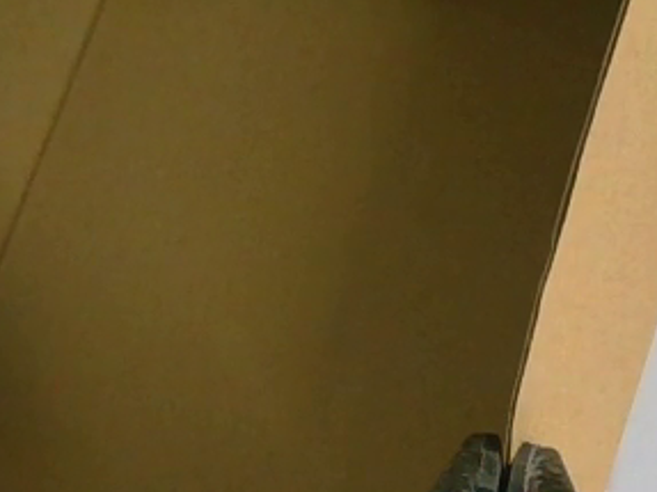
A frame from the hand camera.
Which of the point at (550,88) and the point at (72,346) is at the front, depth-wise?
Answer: The point at (550,88).
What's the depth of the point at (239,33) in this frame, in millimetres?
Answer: Around 256 millimetres.
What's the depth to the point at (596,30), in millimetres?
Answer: Around 216 millimetres.
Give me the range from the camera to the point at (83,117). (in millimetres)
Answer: Around 272 millimetres.
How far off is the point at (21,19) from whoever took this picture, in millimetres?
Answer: Around 269 millimetres.
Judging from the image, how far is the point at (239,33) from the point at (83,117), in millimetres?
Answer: Around 47 millimetres.
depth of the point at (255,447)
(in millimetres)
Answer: Around 224 millimetres.
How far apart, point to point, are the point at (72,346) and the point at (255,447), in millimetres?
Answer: Around 57 millimetres.
